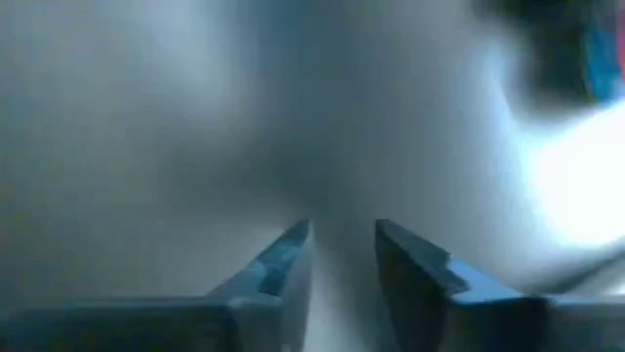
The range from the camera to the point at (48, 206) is 15.5 cm.
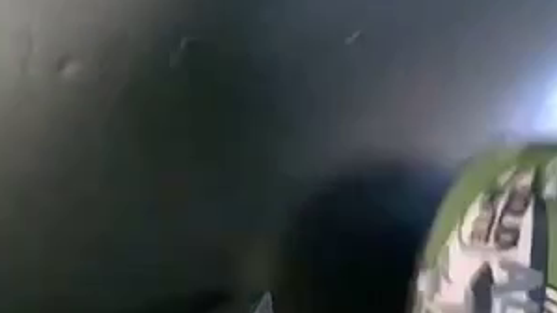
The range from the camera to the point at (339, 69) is 13.2 cm.
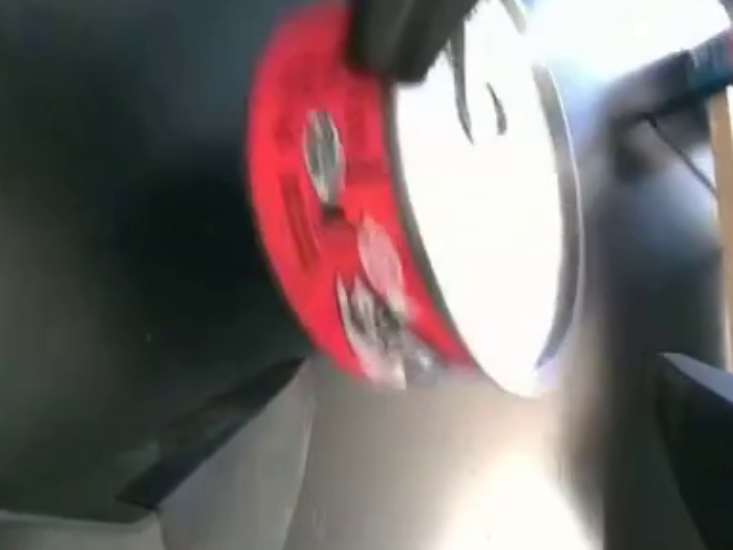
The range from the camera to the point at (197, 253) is 14.7 cm.
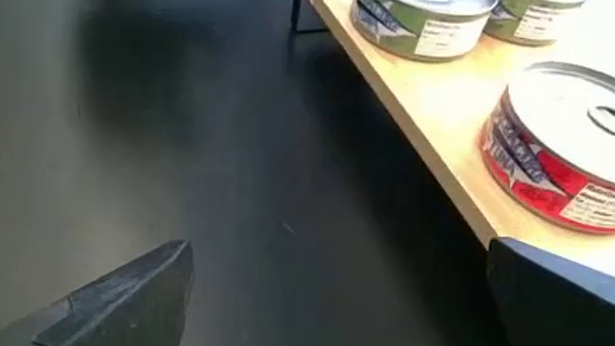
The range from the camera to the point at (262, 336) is 19.0 cm.
